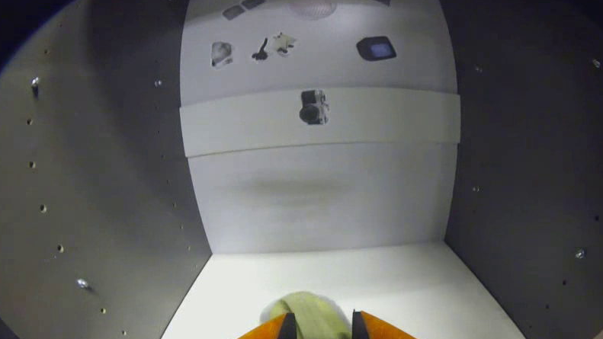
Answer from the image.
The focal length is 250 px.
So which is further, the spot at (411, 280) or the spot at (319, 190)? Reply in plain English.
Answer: That's the spot at (319, 190).
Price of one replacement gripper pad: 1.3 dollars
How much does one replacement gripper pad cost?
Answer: One replacement gripper pad costs 1.3 dollars.
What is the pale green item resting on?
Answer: The white surface
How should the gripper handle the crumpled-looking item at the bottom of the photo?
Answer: Close the fingers gently around it and lift it slowly so it isn't crushed.
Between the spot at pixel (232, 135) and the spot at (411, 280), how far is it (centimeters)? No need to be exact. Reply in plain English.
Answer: 28 centimetres
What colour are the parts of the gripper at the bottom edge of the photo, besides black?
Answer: Orange
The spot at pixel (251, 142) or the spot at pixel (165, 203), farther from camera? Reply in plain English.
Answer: My answer is the spot at pixel (251, 142).
